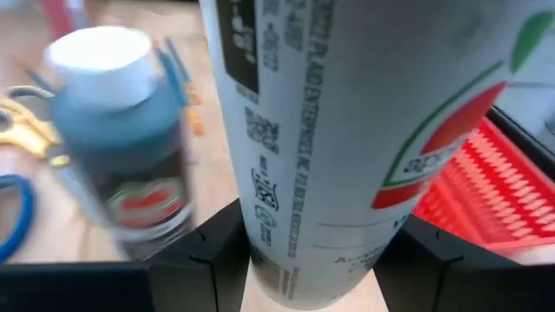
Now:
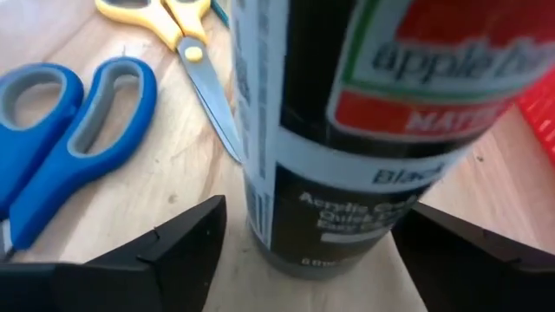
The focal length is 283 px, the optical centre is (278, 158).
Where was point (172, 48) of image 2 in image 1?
[40, 157]
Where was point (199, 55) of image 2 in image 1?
[65, 161]
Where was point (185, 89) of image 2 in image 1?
[57, 187]
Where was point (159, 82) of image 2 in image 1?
[34, 186]
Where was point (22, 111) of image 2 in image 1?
out of view
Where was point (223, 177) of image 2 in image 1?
[92, 239]
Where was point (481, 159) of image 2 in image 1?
hidden
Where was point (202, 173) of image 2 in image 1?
[77, 241]
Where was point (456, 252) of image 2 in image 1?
on the gripper
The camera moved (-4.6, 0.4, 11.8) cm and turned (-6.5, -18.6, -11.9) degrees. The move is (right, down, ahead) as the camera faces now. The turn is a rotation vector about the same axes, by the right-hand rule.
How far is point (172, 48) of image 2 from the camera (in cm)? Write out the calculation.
Same point in image 1: (40, 157)
Lens distortion: small
Corrected for the turn = (40, 157) rotated by (6.5, 18.6, 11.9) degrees = (171, 95)
Shift in y = 95 − 48 = 47 px
Pixels from centre = 95 − 158 = -63 px
Depth = (focal length × move down − pixels from centre × move ahead) ÷ shift = (283 × 0.4 − (-63) × 11.8) ÷ 47 = (113.2 − (-743.4)) ÷ 47 = 856.6 ÷ 47 = 18.2 cm
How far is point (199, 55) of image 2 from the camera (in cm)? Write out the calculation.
Same point in image 1: (65, 161)
Lens distortion: small
Corrected for the turn = (65, 161) rotated by (6.5, 18.6, 11.9) degrees = (188, 102)
Shift in y = 102 − 55 = 47 px
Pixels from centre = 102 − 158 = -56 px
Depth = (focal length × move down − pixels from centre × move ahead) ÷ shift = (283 × 0.4 − (-56) × 11.8) ÷ 47 = (113.2 − (-660.8)) ÷ 47 = 774 ÷ 47 = 16.5 cm
